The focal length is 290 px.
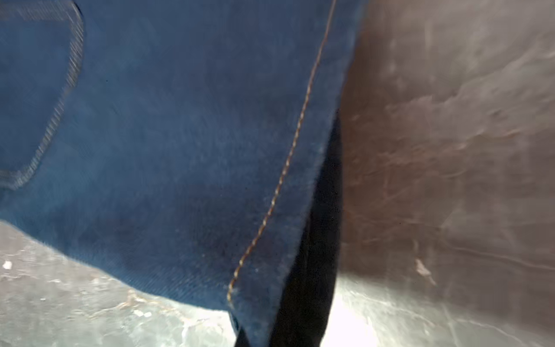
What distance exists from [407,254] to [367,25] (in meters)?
0.11

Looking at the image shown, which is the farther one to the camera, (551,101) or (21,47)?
(21,47)

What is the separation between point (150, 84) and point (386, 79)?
0.12 meters

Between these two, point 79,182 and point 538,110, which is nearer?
point 538,110

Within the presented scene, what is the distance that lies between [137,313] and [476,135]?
221 mm

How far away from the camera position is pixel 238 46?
0.467ft

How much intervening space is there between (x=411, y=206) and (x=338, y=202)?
33mm

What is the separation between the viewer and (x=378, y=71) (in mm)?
149

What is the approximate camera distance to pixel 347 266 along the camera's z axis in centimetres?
15.3

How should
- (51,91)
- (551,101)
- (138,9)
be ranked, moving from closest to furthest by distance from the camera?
1. (551,101)
2. (138,9)
3. (51,91)

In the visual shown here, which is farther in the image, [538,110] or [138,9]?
[138,9]

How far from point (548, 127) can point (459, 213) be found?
46 millimetres

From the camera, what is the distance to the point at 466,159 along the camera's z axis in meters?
0.14

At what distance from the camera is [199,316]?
17.9 cm

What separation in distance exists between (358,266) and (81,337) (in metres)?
0.21

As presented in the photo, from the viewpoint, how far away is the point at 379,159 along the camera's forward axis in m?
0.15

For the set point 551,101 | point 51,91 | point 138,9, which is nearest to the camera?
point 551,101

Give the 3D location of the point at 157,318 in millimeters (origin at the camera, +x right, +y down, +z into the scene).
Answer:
(-81, 91, 189)

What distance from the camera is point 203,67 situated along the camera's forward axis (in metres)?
0.14

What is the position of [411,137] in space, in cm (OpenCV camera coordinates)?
(6.3, -1.6, 14.5)

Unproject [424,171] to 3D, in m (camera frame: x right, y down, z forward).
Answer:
(0.068, -0.001, 0.144)

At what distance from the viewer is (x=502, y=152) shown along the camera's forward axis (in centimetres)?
13.5

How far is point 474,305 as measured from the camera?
0.14 metres
